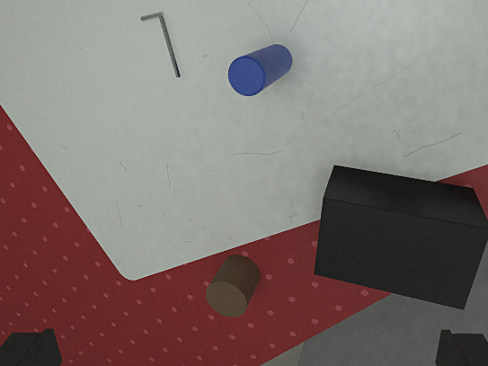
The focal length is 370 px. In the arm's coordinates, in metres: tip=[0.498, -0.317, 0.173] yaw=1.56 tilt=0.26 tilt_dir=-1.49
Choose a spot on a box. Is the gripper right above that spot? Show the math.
Box: pixel (401, 235)
Where the gripper would land: (333, 135)
Offset right in the image ~ 0.046 m
Offset up in the image ~ -0.039 m
Image right, in the arm's axes = (cos(yaw), sin(yaw)) = (cos(1.56), sin(1.56)) = (0.011, 1.000)
Image up, in the arm's axes = (-sin(yaw), cos(yaw)) = (-1.000, 0.011)
Move = offset right * image right + offset up * image up = 0.046 * (0.011, 1.000) + (-0.039) * (-1.000, 0.011) = (0.040, 0.046) m
Target = tip + move = (0.498, -0.317) + (0.040, 0.046) = (0.538, -0.271) m
Length of the move = sqrt(0.040**2 + 0.046**2) = 0.061 m
Lined up (within 0.02 m)? 0.061 >= 0.02, so no
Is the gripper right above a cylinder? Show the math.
Cylinder: pixel (259, 69)
Where the gripper would land: (333, 135)
Offset right in the image ~ -0.033 m
Offset up in the image ~ 0.053 m
Image right, in the arm's axes = (cos(yaw), sin(yaw)) = (cos(1.56), sin(1.56)) = (0.011, 1.000)
Image up, in the arm's axes = (-sin(yaw), cos(yaw)) = (-1.000, 0.011)
Move = offset right * image right + offset up * image up = -0.033 * (0.011, 1.000) + 0.053 * (-1.000, 0.011) = (-0.053, -0.032) m
Target = tip + move = (0.498, -0.317) + (-0.053, -0.032) = (0.445, -0.349) m
Length of the move = sqrt((-0.053)**2 + (-0.032)**2) = 0.062 m
Lined up (within 0.02 m)? 0.062 >= 0.02, so no
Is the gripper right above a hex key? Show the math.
Hex key: pixel (166, 38)
Where the gripper would land: (333, 135)
Offset right in the image ~ -0.118 m
Offset up in the image ~ 0.062 m
Image right, in the arm's axes = (cos(yaw), sin(yaw)) = (cos(1.56), sin(1.56)) = (0.011, 1.000)
Image up, in the arm's axes = (-sin(yaw), cos(yaw)) = (-1.000, 0.011)
Move = offset right * image right + offset up * image up = -0.118 * (0.011, 1.000) + 0.062 * (-1.000, 0.011) = (-0.063, -0.117) m
Target = tip + move = (0.498, -0.317) + (-0.063, -0.117) = (0.435, -0.434) m
Length of the move = sqrt((-0.063)**2 + (-0.117)**2) = 0.133 m
Lined up (within 0.02 m)? 0.133 >= 0.02, so no
